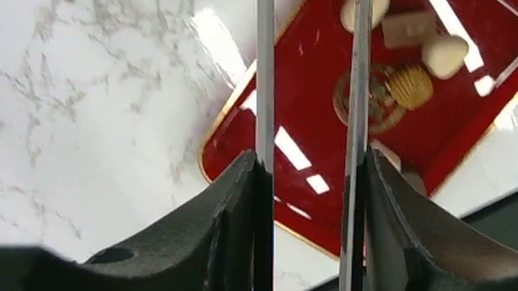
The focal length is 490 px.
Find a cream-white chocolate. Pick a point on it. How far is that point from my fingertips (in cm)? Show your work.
Where the fingertips would meet: at (310, 159), depth ≈ 14.9 cm
Cream-white chocolate: at (443, 53), depth ≈ 33.9 cm
Ahead = object depth − fingertip depth = 33.9 − 14.9 = 19.0 cm
Right of the fingertips ≈ 9.0 cm
Down from the fingertips ≈ -5.0 cm
Straight-line distance = √(ahead² + right² + down²) = √(19.0² + 9.0² + (-5.0)²) = 21.6 cm
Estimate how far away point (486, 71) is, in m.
0.361
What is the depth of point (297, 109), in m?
0.367
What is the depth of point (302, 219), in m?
0.389
